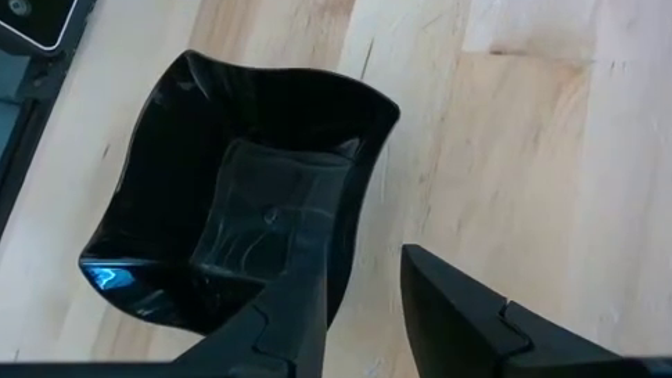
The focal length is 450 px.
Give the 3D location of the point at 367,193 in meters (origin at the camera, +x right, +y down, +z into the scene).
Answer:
(0.011, 0.001, 0.158)

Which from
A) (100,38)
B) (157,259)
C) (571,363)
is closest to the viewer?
(571,363)

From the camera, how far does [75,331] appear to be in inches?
7.03

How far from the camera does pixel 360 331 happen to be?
5.80 inches

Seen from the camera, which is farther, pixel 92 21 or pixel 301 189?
pixel 92 21

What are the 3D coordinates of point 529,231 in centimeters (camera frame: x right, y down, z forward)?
(6.1, 1.3, 14.2)

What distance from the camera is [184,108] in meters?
0.163

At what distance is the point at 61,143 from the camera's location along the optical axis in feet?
0.688

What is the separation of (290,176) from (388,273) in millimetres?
51

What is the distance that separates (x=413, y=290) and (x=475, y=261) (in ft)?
0.187

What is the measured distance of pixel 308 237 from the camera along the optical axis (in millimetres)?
160

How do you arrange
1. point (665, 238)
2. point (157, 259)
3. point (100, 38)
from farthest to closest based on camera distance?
point (100, 38), point (157, 259), point (665, 238)

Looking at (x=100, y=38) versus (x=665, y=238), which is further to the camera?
(x=100, y=38)

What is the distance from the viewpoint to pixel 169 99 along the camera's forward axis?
0.524 feet

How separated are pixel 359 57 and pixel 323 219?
0.216ft

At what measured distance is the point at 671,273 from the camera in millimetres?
128

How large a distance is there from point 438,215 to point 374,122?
1.50 inches

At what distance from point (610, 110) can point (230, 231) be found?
5.37 inches

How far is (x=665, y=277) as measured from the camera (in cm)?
12.8

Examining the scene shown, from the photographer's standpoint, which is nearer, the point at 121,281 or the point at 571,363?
the point at 571,363

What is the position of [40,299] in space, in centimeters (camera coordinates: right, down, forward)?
(-12.5, 4.7, 18.8)

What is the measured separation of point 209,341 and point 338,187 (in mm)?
103

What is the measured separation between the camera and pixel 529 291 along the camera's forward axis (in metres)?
0.137
